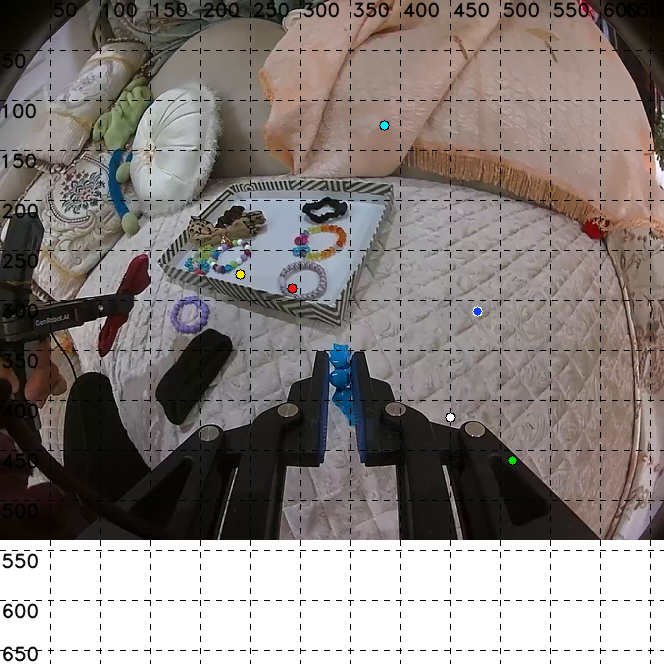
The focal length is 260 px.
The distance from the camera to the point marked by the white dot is 7.1 in.
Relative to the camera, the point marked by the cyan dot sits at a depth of 13.8 in.
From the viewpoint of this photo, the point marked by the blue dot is 9.3 in away.
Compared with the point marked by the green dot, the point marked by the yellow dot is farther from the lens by 11.4 in.
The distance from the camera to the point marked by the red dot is 11.8 in.
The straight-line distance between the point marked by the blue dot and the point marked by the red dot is 8.3 in.
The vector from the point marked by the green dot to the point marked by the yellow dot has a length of 13.7 in.
